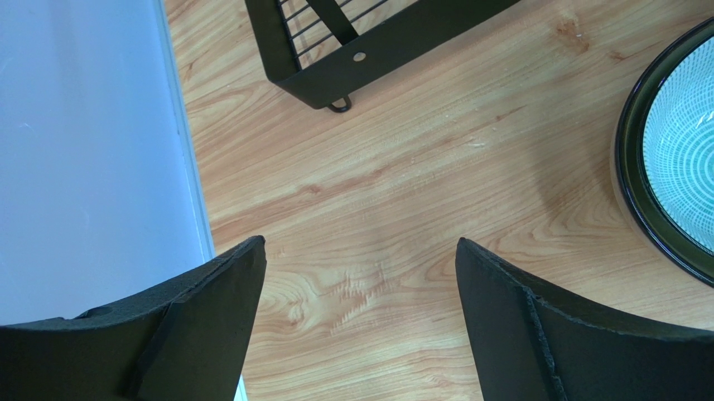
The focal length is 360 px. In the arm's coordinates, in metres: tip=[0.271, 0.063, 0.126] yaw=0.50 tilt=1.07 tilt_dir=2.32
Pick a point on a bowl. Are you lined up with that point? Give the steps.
Bowl: at (679, 150)
Spot straight below the gripper: (428, 252)
Offset right in the image ≈ 0.131 m
Offset up in the image ≈ 0.047 m
Image right, in the arm's axes = (cos(yaw), sin(yaw)) = (cos(0.50), sin(0.50)) = (0.878, 0.479)
Image up, in the arm's axes = (-sin(yaw), cos(yaw)) = (-0.479, 0.878)
Move = offset right × image right + offset up × image up = 0.131 × (0.878, 0.479) + 0.047 × (-0.479, 0.878) = (0.093, 0.104) m
Goal = tip + move = (0.271, 0.063) + (0.093, 0.104) = (0.364, 0.167) m
Distance to move = √(0.093² + 0.104²) = 0.140 m
Lined up (within 0.02 m)? 0.140 ≥ 0.02, so no
